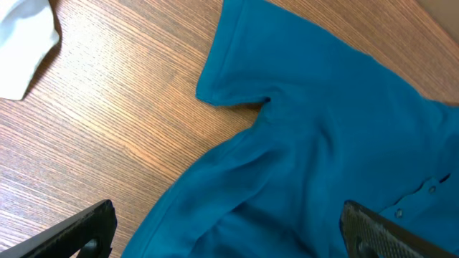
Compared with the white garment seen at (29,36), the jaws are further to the right in the image.
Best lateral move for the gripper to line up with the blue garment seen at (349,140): right.
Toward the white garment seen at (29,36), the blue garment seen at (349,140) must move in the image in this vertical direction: up.
